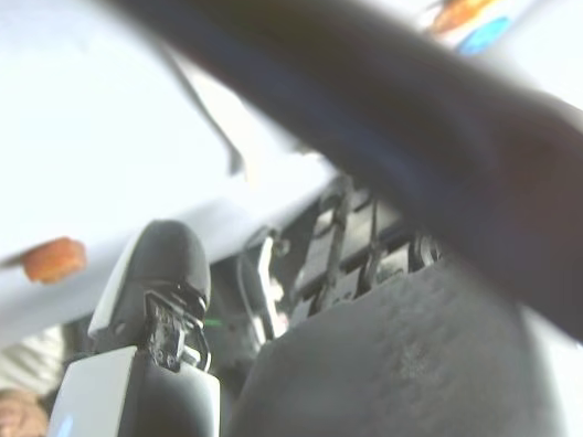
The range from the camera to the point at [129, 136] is 9.6 inches.
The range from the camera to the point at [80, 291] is 21.0 inches.
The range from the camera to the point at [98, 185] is 11.2 inches.
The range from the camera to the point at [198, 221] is 19.5 inches.
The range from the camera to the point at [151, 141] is 10.4 inches.
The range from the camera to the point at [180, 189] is 14.4 inches.
